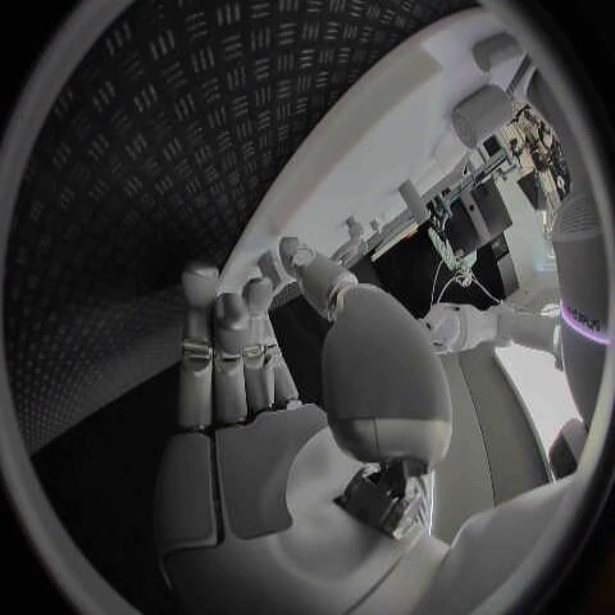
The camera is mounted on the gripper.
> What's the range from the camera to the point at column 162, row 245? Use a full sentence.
The distance from the camera to the point at column 162, row 245 comes out to 6.4 cm.
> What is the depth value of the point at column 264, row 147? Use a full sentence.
The distance between the lens and the point at column 264, row 147 is 6.2 cm.
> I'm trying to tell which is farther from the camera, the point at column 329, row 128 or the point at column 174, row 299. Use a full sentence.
As for the point at column 329, row 128 and the point at column 174, row 299, the farther away is the point at column 174, row 299.
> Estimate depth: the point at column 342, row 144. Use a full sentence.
The picture puts the point at column 342, row 144 at a depth of 6.2 cm.
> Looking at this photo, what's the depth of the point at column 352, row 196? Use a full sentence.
By my estimate, the point at column 352, row 196 is 10.3 cm from the camera.
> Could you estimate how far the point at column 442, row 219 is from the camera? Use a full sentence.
The distance from the camera to the point at column 442, row 219 comes out to 94.6 cm.
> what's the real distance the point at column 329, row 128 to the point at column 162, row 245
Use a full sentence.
The actual distance between the point at column 329, row 128 and the point at column 162, row 245 is close to 8.9 cm.
